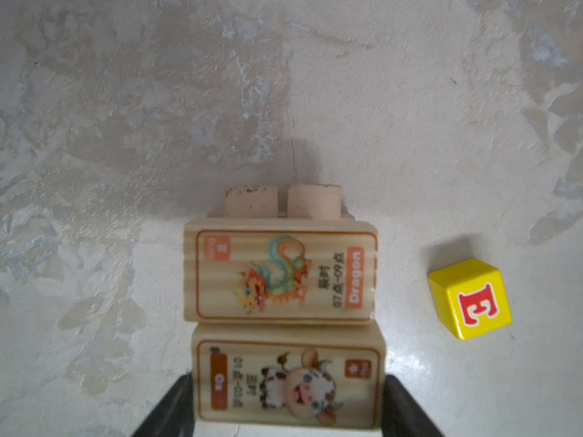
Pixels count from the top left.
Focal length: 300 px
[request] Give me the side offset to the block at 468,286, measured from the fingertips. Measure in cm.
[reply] Right: 9.1 centimeters
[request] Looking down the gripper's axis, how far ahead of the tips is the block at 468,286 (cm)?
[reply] 5.0 centimeters
